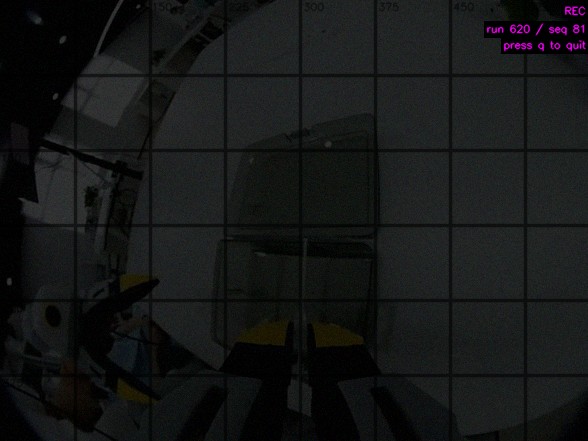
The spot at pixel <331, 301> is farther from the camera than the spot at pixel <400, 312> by 1.4 in.
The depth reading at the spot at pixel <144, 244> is 19.2 in.
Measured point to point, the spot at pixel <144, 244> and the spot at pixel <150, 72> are 222.2 in apart.
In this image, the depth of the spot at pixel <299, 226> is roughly 7.6 in.
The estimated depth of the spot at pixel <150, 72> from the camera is 134.6 in.
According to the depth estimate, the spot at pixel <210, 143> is 15.0 in from the camera.
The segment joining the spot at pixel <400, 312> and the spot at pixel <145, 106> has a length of 199.9 in.
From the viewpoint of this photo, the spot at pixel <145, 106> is 126.9 in away.
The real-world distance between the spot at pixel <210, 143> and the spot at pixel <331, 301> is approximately 14.1 in.
